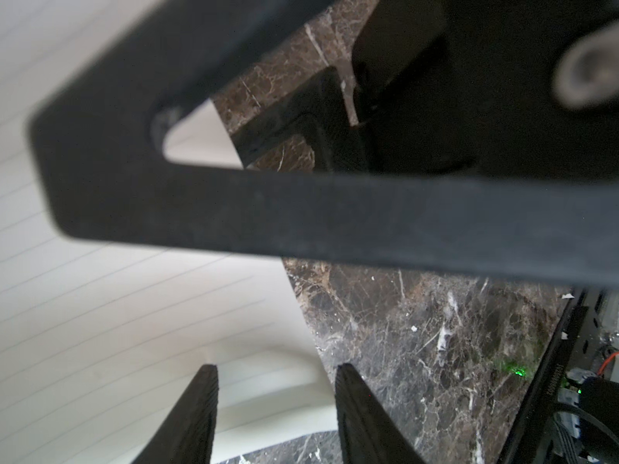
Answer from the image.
Input: Should the jaws be shifted right to match up with the page at pixel <68, 316>?
Output: No.
Input: Along the gripper's pointing direction, how far is the fingertip plane from the page at pixel <68, 316>?
Output: Around 17 millimetres to go.
Input: Does the robot need to move its hand up or down, as its camera sees things, to point at the page at pixel <68, 316>?
Output: Up, toward the page at pixel <68, 316>.
